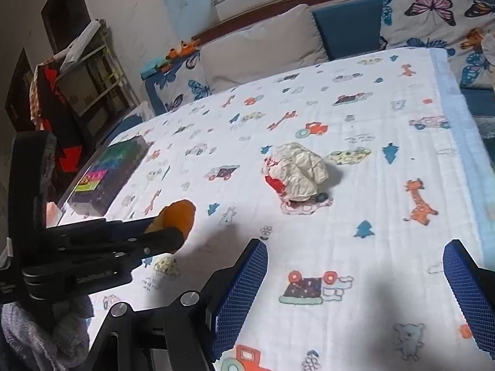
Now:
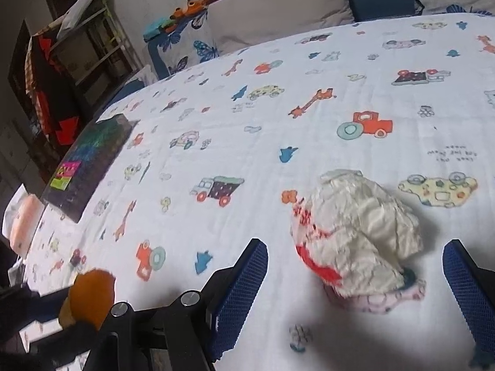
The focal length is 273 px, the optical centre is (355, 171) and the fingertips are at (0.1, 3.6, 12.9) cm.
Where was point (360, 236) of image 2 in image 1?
[291, 163]
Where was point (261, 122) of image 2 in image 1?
[249, 134]
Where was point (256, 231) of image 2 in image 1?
[246, 187]
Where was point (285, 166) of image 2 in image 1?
[265, 155]
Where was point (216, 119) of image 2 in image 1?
[218, 135]
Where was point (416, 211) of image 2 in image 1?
[332, 167]
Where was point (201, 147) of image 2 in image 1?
[209, 152]
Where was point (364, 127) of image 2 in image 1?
[311, 131]
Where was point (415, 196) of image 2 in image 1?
[334, 161]
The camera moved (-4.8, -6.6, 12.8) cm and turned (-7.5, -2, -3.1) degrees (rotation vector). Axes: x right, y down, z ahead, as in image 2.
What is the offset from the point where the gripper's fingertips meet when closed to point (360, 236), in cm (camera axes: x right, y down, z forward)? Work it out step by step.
In image 1: (291, 163)
Lens distortion: small
Corrected for the turn = (291, 163) rotated by (7.5, 2, 3.1) degrees = (302, 124)
Disparity in y = 124 − 236 = -112 px
Pixels from centre = 124 − 171 = -47 px
Depth = (focal length × move down − pixels from centre × move ahead) ÷ disparity = (273 × (-6.6) − (-47) × 12.8) ÷ (-112) = (-1801.8 − (-601.6)) ÷ (-112) = -1200.2 ÷ (-112) = 10.7 cm
Right of the camera = (x − centre x) × depth ÷ focal length = (360 − 355) × 10.7 ÷ 273 = 0.2 cm
Down from the camera = (y − centre y) × depth ÷ focal length = (236 − 171) × 10.7 ÷ 273 = 2.5 cm
Offset = (right, down, depth) − fingertips = (0.2, 2.5, 10.7) − (0.1, 3.6, 12.9) = (0.1, -1.1, -2.2) cm
Between the fingers? maybe
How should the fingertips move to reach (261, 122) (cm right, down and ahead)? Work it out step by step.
In image 1: (249, 134)
Lens distortion: small
Corrected for the turn = (249, 134) rotated by (7.5, 2, 3.1) degrees = (260, 92)
Disparity in y = 92 − 122 = -30 px
Pixels from centre = 92 − 171 = -79 px
Depth = (focal length × move down − pixels from centre × move ahead) ÷ disparity = (273 × (-6.6) − (-79) × 12.8) ÷ (-30) = (-1801.8 − (-1011.2)) ÷ (-30) = -790.6 ÷ (-30) = 26.4 cm
Right of the camera ≈ -9.5 cm
Down from the camera ≈ -5.0 cm
Offset = (right, down, depth) − fingertips = (-9.5, -5.0, 26.4) − (0.1, 3.6, 12.9) = (-9.6, -8.6, 13.5) cm
Between the fingers? no
